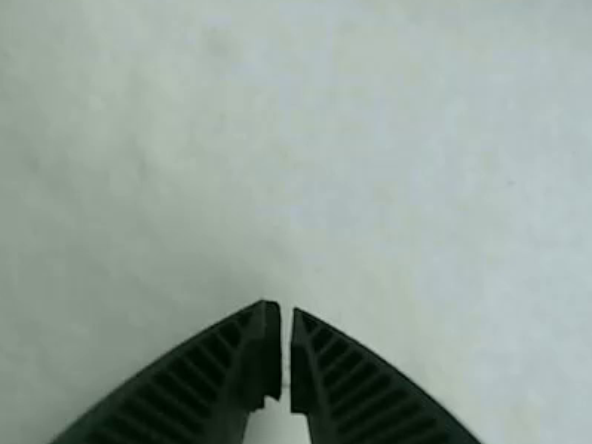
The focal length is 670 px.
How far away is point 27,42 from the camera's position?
144 mm

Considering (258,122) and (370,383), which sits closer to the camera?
(370,383)

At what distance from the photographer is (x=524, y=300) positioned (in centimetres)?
13.8

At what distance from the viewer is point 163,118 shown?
0.142 meters

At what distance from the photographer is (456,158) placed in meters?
0.141

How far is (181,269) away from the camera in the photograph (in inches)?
5.47

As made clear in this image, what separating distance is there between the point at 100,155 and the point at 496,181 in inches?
3.29

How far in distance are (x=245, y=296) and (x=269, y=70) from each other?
0.048 metres

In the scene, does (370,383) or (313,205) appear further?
(313,205)

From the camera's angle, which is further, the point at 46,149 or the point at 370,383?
the point at 46,149

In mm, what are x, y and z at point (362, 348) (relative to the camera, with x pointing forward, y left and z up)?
(114, -11, -22)

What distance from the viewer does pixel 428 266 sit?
0.139m

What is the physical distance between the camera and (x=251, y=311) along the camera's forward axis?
0.126 meters

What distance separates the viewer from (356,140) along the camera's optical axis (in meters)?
0.142

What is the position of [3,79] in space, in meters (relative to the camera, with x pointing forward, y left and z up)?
(0.143, 0.061, 0.030)

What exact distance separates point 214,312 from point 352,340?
3.4 centimetres

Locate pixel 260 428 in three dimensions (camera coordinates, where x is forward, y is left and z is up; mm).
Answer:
(135, 7, -42)

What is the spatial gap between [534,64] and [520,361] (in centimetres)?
6.3

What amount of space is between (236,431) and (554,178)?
0.084 metres

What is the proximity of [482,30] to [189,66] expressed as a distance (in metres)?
0.064

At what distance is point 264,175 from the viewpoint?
0.463ft
